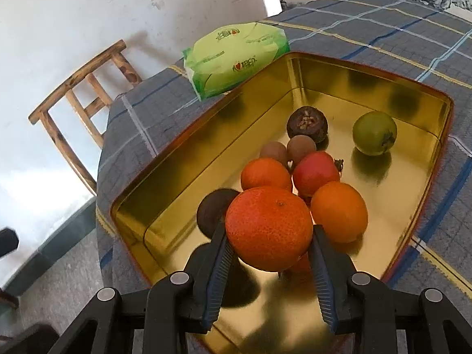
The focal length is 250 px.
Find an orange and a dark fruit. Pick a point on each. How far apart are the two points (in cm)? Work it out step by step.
Orange: at (268, 223), depth ≈ 10.2 cm
Dark fruit: at (307, 120), depth ≈ 21.1 cm
Difference across the image ≈ 7.1 cm
Depth difference = 21.1 - 10.2 = 10.9 cm
Distance = sqrt(difference across the image^2 + depth difference^2) = sqrt(7.1^2 + 10.9^2) = 13.0 cm
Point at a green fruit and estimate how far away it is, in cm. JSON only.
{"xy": [374, 130], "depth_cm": 17.8}
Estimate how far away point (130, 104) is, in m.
0.37
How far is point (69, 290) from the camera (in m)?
0.85
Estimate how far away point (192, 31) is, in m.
0.88
